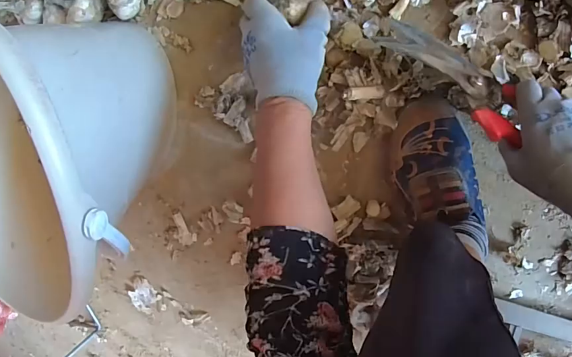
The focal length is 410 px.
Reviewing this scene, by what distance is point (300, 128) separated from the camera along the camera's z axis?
341mm

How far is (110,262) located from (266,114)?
1.767ft

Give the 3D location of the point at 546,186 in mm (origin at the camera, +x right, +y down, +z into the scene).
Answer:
(210, -1, 284)

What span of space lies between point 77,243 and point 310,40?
26.6 cm

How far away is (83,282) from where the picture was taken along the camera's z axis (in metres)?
0.332

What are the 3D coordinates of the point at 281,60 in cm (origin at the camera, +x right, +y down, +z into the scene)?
(-0.7, -10.8, 36.0)

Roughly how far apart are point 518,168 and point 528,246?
0.665ft

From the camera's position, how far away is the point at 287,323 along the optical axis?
0.287m

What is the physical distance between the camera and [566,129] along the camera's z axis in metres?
0.276

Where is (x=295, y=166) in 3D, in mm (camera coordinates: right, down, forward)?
(8, -10, 334)

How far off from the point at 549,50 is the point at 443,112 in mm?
135

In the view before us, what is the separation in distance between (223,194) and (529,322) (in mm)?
471

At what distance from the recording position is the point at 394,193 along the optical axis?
0.496m

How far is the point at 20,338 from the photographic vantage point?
1.085 metres

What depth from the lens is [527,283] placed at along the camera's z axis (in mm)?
475

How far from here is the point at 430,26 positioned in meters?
0.389

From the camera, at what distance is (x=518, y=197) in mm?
438
